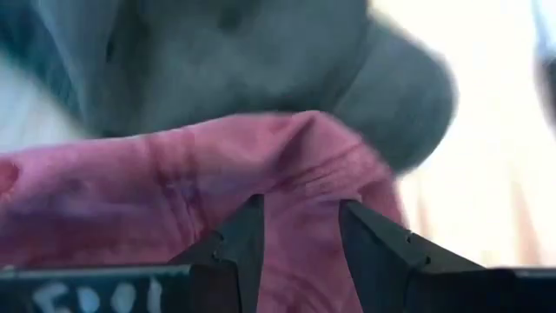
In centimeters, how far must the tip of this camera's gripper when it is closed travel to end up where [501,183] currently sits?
21.0

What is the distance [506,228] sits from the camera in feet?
0.71

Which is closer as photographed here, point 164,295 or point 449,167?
point 164,295

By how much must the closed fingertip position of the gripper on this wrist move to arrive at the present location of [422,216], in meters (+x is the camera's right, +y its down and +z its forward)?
(0.087, 0.021, 0.082)

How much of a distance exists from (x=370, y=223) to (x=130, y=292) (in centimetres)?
6.4

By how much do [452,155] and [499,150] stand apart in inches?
2.34

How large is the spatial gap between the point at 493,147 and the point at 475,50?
3.88 inches

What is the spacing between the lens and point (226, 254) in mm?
62

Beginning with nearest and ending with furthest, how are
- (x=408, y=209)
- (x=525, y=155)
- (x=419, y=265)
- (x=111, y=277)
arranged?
(x=111, y=277) → (x=419, y=265) → (x=408, y=209) → (x=525, y=155)

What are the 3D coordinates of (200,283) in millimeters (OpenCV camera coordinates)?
(-11, 17, 39)

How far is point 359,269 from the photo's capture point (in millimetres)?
86

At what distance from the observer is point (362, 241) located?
0.08 metres

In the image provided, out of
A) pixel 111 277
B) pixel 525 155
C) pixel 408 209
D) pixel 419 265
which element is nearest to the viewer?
pixel 111 277

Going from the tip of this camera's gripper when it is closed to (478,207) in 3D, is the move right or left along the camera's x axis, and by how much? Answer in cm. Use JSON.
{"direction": "right", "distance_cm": 14.1}

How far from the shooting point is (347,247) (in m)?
0.10

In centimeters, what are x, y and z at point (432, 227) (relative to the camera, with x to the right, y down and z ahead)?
(10.4, 4.7, 19.2)

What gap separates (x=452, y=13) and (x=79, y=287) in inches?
13.47

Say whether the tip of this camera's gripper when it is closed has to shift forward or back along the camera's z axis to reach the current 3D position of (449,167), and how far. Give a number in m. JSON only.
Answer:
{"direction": "forward", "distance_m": 0.104}

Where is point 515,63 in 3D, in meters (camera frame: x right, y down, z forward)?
(0.241, -0.098, 0.285)

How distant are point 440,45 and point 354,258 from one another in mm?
239

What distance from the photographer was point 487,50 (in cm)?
27.4

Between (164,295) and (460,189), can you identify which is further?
(460,189)

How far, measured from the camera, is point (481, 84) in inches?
10.07

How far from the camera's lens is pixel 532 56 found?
30.0cm

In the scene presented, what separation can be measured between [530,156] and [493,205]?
7.9cm

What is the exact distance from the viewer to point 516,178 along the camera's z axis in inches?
9.36

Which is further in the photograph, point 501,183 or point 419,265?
point 501,183
